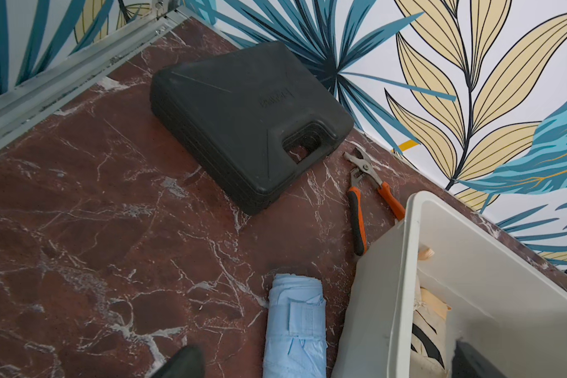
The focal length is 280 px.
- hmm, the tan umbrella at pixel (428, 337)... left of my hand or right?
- right
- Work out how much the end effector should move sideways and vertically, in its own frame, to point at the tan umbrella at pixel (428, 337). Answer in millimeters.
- right: 133 millimeters, then down: 226 millimeters
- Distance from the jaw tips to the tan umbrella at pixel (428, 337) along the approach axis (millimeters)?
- approx. 183 millimeters
